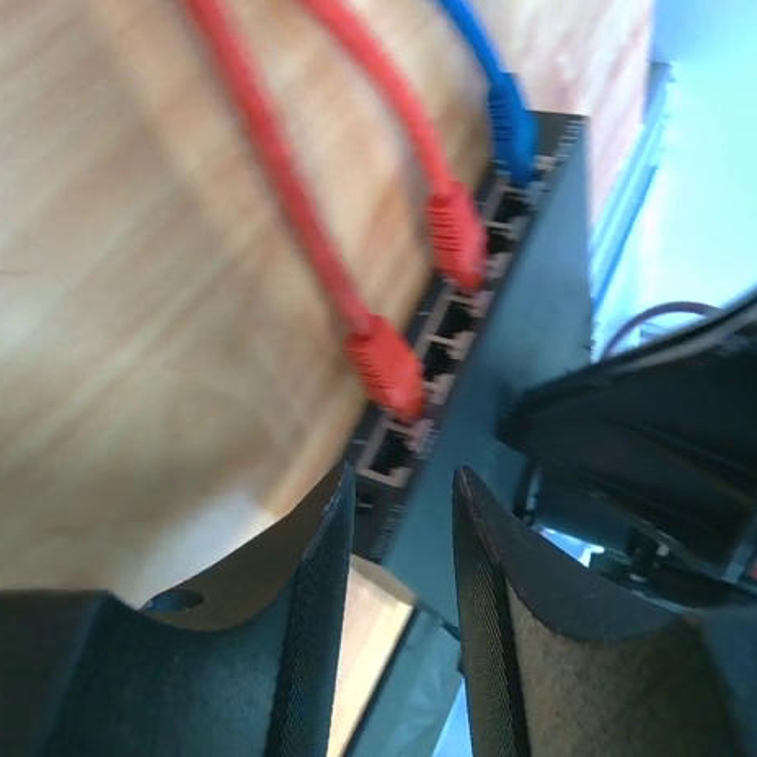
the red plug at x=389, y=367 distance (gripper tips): 2.8 cm.
